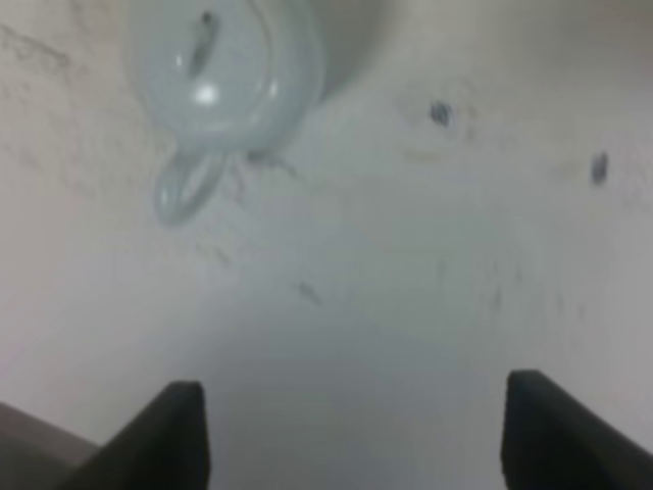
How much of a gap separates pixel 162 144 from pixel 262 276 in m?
0.078

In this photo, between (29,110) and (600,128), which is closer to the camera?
(600,128)

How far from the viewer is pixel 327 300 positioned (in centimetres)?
29.5

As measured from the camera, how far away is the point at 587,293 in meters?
0.271

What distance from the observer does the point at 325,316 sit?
0.297 m

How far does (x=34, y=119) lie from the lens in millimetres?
299

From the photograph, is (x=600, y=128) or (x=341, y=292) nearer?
(x=600, y=128)

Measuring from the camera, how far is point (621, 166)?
25.5cm

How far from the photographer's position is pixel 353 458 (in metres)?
0.314

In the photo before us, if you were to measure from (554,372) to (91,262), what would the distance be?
0.755 ft

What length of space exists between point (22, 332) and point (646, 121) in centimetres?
31.6

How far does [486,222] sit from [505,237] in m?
0.011

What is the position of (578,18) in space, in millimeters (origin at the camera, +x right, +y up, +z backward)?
(100, 90, -244)

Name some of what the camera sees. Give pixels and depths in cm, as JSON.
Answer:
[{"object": "teapot", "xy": [219, 66], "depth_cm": 20.1}]

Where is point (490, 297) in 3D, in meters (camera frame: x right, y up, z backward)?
(0.075, -0.022, -0.280)

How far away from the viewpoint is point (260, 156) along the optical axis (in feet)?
0.926

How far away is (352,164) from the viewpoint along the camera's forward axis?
0.276 meters

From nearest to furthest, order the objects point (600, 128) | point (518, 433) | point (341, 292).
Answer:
point (518, 433)
point (600, 128)
point (341, 292)
